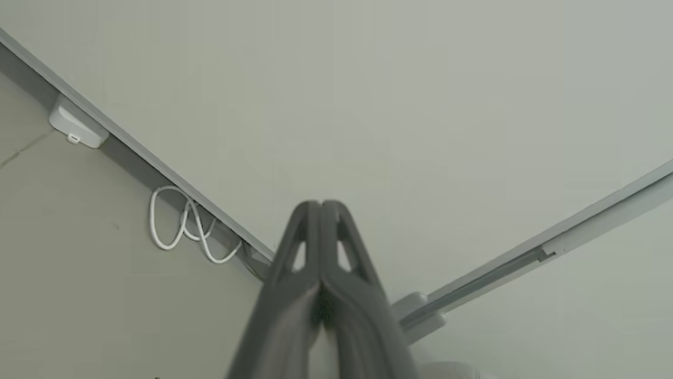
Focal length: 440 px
How much farther off is point (362, 167) than point (468, 24) in metres? Digits only.

0.135

How much farther off is point (565, 371) than point (170, 48) in metres? Digits only.

0.402

How far is point (52, 92) from where the picture was taken in metres? Digits only.

0.786

Could you estimate how far point (656, 374) is from the camera in metres? Digits only.

1.075

